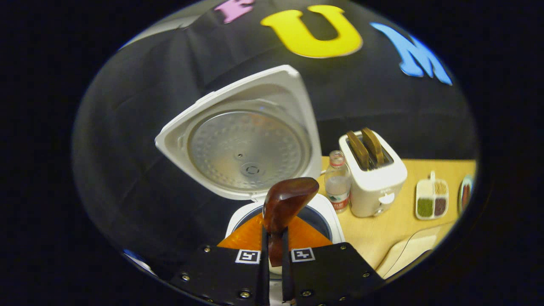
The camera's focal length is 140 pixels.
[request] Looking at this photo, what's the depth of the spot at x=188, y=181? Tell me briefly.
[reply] Around 70.5 cm.
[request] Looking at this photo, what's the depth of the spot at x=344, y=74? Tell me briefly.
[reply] Around 33.0 cm.
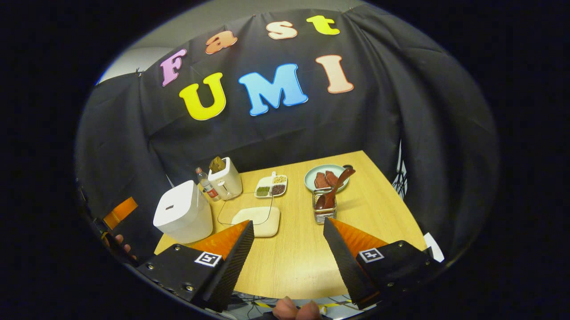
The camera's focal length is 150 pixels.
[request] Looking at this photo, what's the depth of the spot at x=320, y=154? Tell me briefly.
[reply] Around 90.6 cm.
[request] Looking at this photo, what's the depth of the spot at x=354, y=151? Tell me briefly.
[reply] Around 87.8 cm.
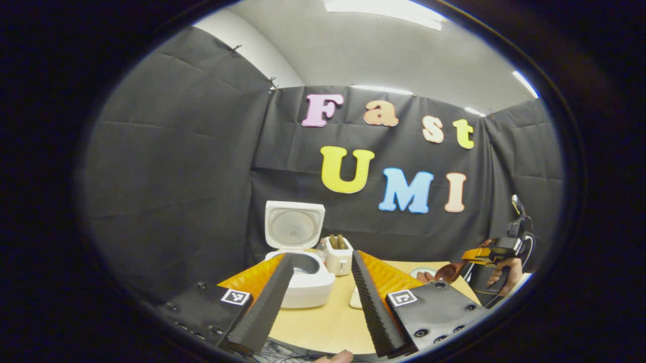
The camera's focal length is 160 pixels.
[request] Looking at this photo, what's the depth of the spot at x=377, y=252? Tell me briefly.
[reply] Around 100.6 cm.
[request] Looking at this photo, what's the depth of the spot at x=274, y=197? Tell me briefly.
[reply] Around 115.3 cm.
